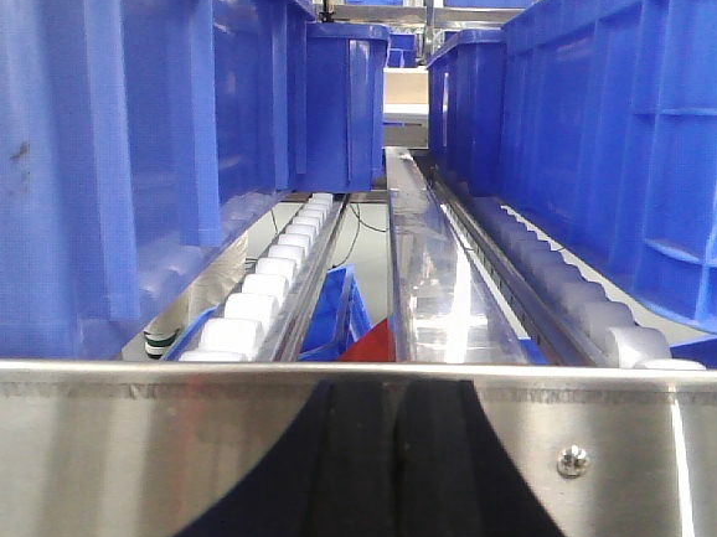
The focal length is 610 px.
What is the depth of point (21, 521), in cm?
17.0
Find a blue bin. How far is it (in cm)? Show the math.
Position in the image: (345, 52)
Edges: (338, 191), (349, 25)
Apparent size = √((349 − 338)² + (191 − 25)²) = 166 px
Real size ≈ 17.6 cm
Depth = focal length × real size / apparent size = 610 × 17.6 / 166 = 64.7 cm
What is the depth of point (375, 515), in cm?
7.2
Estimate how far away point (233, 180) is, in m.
0.428
